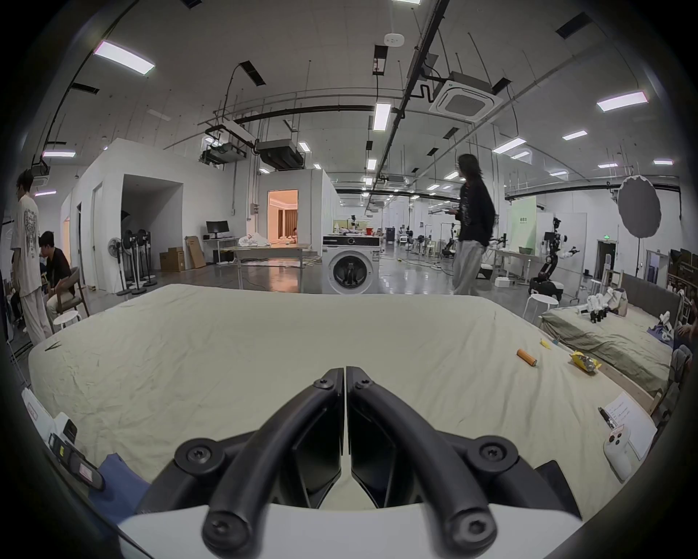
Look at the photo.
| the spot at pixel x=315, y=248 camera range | 7.0 meters |
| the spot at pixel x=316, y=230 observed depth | 6.9 meters |
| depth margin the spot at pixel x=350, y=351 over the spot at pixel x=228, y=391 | 0.2 meters |
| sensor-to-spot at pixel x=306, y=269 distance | 5.0 meters |
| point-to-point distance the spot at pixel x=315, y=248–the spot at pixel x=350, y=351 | 6.7 meters |
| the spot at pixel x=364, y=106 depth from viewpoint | 3.5 meters |
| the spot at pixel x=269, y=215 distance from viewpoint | 6.9 meters |
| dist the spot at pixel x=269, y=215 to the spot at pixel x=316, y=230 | 1.9 meters |
